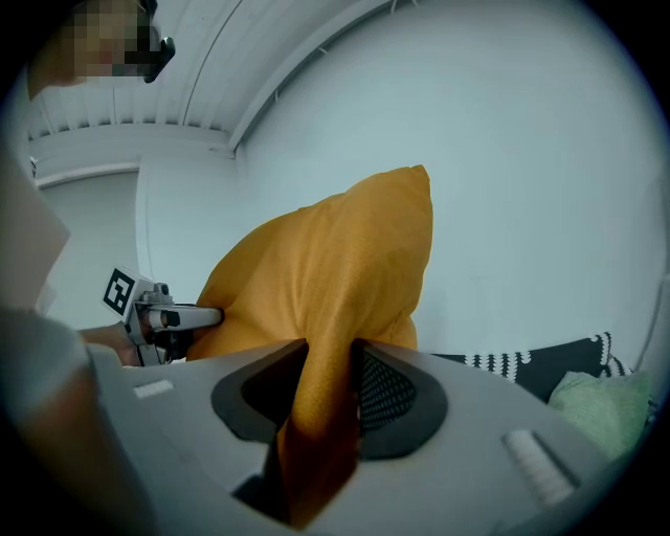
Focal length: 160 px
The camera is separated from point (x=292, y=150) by 38.4 inches.
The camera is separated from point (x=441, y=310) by 24.2 inches.
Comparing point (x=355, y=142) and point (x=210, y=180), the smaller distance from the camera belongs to point (x=355, y=142).
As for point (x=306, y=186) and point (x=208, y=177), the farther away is point (x=208, y=177).
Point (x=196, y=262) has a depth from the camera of 43.1 inches.
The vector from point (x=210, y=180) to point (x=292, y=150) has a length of 36.2 inches.
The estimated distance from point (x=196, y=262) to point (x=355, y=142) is 57.0 inches.
